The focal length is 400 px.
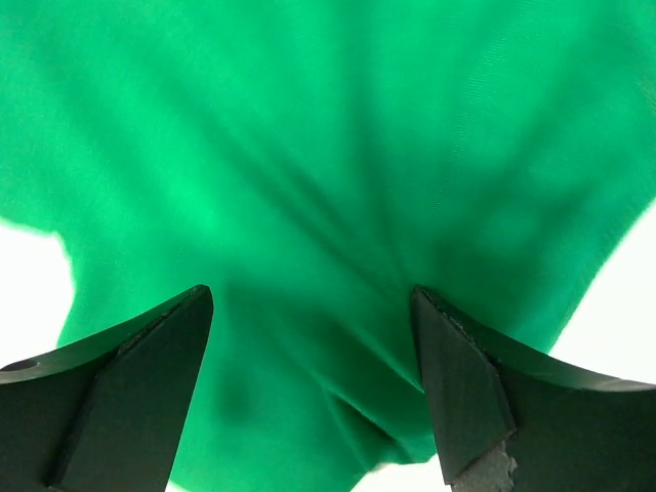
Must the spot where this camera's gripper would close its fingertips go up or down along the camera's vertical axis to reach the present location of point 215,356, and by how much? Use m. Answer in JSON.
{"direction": "down", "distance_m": 0.027}

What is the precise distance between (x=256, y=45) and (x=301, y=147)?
3.5 cm

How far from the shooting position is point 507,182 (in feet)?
0.415

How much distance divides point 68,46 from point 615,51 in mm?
176

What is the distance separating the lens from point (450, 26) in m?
0.118

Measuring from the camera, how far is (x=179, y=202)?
0.151 m

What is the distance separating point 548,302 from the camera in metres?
0.135

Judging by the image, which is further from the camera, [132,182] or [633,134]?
[132,182]

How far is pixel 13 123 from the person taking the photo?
0.504 feet

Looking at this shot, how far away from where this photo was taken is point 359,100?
0.130 meters

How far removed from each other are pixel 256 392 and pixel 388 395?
0.181ft

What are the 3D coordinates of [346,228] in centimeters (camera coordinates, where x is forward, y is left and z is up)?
(14.2, -0.7, 0.8)

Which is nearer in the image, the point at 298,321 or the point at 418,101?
the point at 418,101

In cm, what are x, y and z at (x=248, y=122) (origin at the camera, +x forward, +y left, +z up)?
(13.7, 2.7, 4.4)

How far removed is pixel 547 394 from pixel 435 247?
0.082 metres

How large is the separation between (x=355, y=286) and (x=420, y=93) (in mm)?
69

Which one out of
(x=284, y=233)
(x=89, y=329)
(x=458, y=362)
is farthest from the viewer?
(x=89, y=329)

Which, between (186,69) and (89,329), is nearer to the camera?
(186,69)

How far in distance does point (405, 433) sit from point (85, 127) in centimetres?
16.9

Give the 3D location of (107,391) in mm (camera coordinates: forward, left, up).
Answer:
(79, 44, -28)

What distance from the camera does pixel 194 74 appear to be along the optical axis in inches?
5.30

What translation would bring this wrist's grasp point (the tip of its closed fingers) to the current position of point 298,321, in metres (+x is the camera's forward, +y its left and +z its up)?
(0.006, 0.005, -0.010)

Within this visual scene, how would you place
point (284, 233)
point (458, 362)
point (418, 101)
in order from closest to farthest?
point (458, 362), point (418, 101), point (284, 233)

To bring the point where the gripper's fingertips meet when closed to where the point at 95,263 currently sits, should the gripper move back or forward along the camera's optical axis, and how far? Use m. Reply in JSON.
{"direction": "forward", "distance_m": 0.020}

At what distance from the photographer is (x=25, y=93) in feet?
0.486

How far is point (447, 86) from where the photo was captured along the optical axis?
0.124 meters

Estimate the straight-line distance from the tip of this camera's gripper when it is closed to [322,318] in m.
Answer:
0.010
